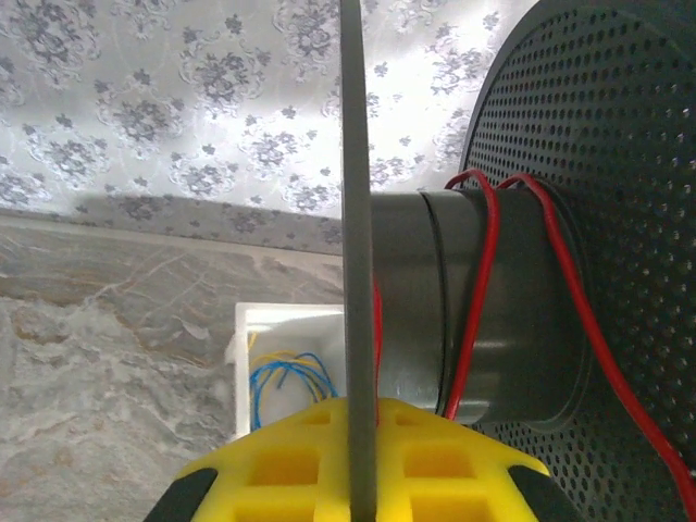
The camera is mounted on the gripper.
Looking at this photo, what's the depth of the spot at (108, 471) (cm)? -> 37.2 centimeters
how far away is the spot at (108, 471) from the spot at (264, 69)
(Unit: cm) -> 36.8 centimeters
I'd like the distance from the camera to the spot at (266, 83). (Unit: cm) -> 34.2 centimeters
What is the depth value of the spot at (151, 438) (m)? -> 0.397 meters
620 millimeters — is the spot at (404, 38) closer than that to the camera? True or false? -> True
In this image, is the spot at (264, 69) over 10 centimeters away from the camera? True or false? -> True
